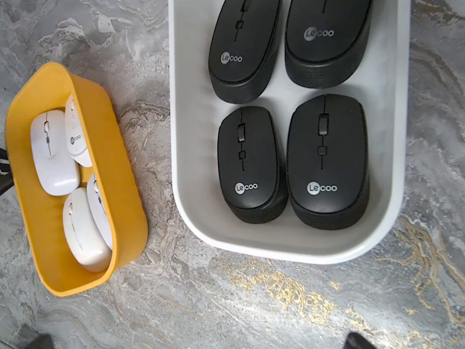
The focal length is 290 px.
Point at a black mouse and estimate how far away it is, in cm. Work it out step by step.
Pixel: (328, 18)
Edges: (290, 7), (370, 19)
Apparent size = √((370 - 290)² + (19 - 7)²) = 81 px
Physical size ≈ 5.8 cm
Depth = focal length · physical size / apparent size = 290 · 5.8 / 81 = 20.8 cm
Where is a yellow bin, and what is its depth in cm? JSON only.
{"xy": [51, 85], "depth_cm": 37.8}
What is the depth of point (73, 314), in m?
0.441
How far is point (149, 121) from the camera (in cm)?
34.5
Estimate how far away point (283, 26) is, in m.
0.253
